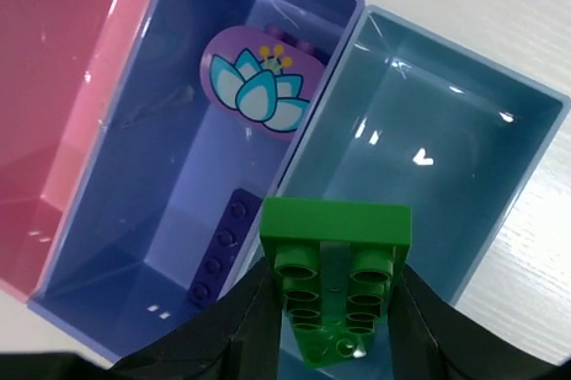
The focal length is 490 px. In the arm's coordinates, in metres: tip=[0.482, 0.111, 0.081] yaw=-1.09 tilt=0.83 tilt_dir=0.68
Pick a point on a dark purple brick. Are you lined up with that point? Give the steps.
Dark purple brick: at (220, 247)
Going straight down, the gripper lands at: (333, 274)
Error right in the picture ≈ -0.077 m
Error up in the picture ≈ -0.006 m, after correcting for the viewing angle (in raw pixels, the point is above the landing spot)
Picture right, in the arm's axes = (cos(yaw), sin(yaw)) = (cos(-1.09), sin(-1.09)) = (0.462, -0.887)
Picture up, in the arm's axes = (-sin(yaw), cos(yaw)) = (0.887, 0.462)
Move = error right × picture right + error up × picture up = -0.077 × (0.462, -0.887) + (-0.006) × (0.887, 0.462) = (-0.041, 0.066) m
New position = tip + move = (0.482, 0.111) + (-0.041, 0.066) = (0.441, 0.177) m
Length of the move = √((-0.041)² + 0.066²) = 0.078 m
Lined up (within 0.02 m)? 0.078 ≥ 0.02, so no
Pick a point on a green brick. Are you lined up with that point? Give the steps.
Green brick: at (336, 272)
Going straight down, the gripper lands at: (333, 274)
Error right in the picture ≈ 0.009 m
Error up in the picture ≈ 0.007 m
Picture right, in the arm's axes = (cos(yaw), sin(yaw)) = (cos(-1.09), sin(-1.09)) = (0.462, -0.887)
Picture up, in the arm's axes = (-sin(yaw), cos(yaw)) = (0.887, 0.462)
Move = error right × picture right + error up × picture up = 0.009 × (0.462, -0.887) + 0.007 × (0.887, 0.462) = (0.010, -0.005) m
New position = tip + move = (0.482, 0.111) + (0.010, -0.005) = (0.492, 0.106) m
Length of the move = √(0.010² + (-0.005)²) = 0.011 m
Lined up (within 0.02 m)? 0.011 < 0.02, so yes
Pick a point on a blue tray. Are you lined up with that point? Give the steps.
Blue tray: at (446, 174)
Going straight down, the gripper lands at: (333, 274)
Error right in the picture ≈ 0.035 m
Error up in the picture ≈ 0.032 m
Picture right, in the arm's axes = (cos(yaw), sin(yaw)) = (cos(-1.09), sin(-1.09)) = (0.462, -0.887)
Picture up, in the arm's axes = (-sin(yaw), cos(yaw)) = (0.887, 0.462)
Move = error right × picture right + error up × picture up = 0.035 × (0.462, -0.887) + 0.032 × (0.887, 0.462) = (0.045, -0.016) m
New position = tip + move = (0.482, 0.111) + (0.045, -0.016) = (0.527, 0.095) m
Length of the move = √(0.045² + (-0.016)²) = 0.048 m
Lined up (within 0.02 m)? 0.048 ≥ 0.02, so no
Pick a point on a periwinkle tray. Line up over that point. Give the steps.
Periwinkle tray: at (161, 174)
Going straight down, the gripper lands at: (333, 274)
Error right in the picture ≈ -0.104 m
Error up in the picture ≈ 0.033 m
Picture right, in the arm's axes = (cos(yaw), sin(yaw)) = (cos(-1.09), sin(-1.09)) = (0.462, -0.887)
Picture up, in the arm's axes = (-sin(yaw), cos(yaw)) = (0.887, 0.462)
Move = error right × picture right + error up × picture up = -0.104 × (0.462, -0.887) + 0.033 × (0.887, 0.462) = (-0.019, 0.107) m
New position = tip + move = (0.482, 0.111) + (-0.019, 0.107) = (0.463, 0.218) m
Length of the move = √((-0.019)² + 0.107²) = 0.109 m
Lined up before the move (within 0.02 m)? 0.109 ≥ 0.02, so no
